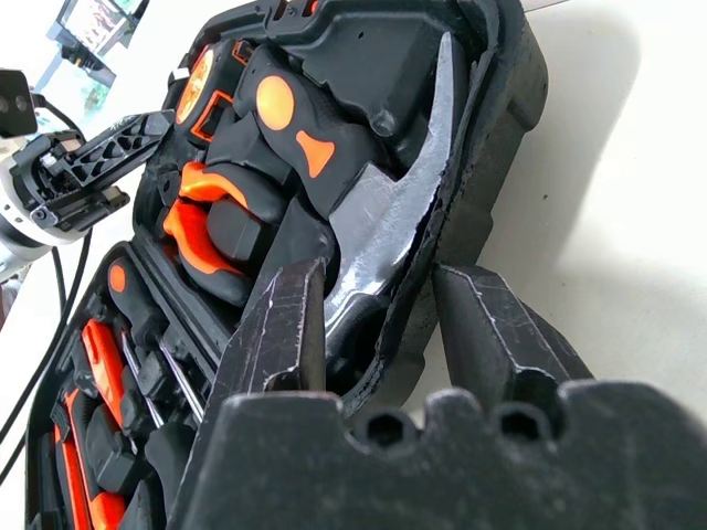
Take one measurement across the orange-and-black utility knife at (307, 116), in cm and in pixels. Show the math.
Real size ≈ 2.9 cm
Edge pixels: (274, 151), (328, 96)
Apparent size = √((328 − 274)² + (151 − 96)²) = 77 px
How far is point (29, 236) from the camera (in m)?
0.257
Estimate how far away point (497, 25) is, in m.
0.093
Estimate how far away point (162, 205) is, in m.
0.242
